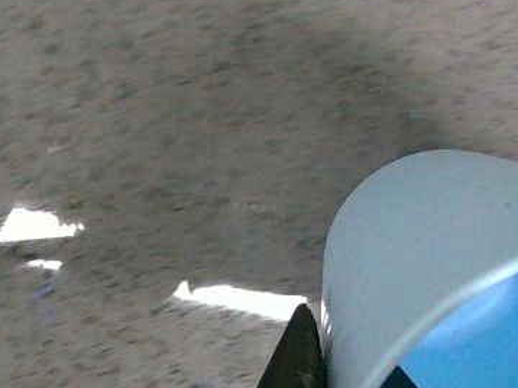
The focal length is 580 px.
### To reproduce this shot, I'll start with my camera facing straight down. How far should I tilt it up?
15°

